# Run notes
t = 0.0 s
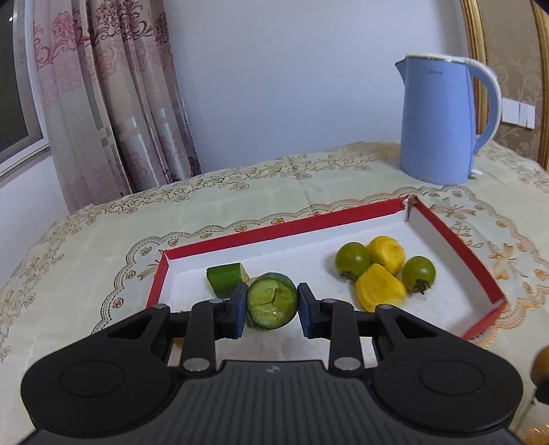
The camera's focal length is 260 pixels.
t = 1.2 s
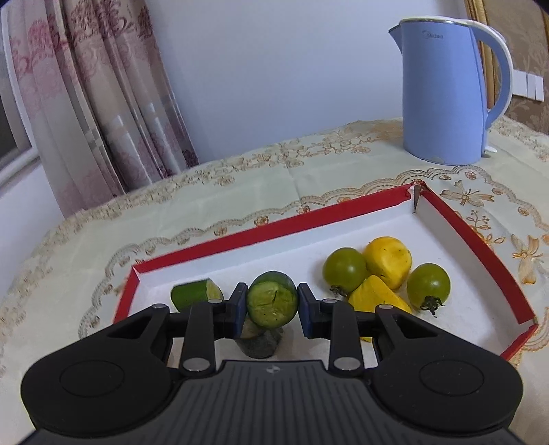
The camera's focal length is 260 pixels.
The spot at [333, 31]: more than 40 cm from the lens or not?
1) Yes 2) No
1)
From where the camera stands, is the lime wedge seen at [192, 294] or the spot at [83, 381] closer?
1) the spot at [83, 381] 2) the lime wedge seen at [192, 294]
1)
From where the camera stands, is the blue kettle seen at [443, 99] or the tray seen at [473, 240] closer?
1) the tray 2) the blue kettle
1)
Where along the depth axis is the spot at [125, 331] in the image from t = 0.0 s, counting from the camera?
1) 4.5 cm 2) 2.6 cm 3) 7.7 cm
3)
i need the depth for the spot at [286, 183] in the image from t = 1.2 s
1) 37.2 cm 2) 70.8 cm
1)
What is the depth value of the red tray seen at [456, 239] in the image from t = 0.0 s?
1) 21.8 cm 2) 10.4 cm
1)
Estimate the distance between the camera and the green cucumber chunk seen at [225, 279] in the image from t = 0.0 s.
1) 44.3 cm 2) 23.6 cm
2)
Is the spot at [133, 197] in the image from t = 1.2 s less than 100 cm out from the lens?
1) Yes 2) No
1)
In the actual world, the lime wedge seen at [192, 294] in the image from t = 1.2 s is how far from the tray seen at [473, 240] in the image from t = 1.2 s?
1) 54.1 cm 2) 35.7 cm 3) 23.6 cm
3)
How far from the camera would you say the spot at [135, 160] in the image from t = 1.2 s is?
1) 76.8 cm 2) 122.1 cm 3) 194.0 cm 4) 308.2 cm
1)
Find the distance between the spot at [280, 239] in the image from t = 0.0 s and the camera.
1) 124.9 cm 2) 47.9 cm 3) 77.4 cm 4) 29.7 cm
4)
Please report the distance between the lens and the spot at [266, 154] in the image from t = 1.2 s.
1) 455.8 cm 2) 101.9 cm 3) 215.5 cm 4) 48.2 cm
4)
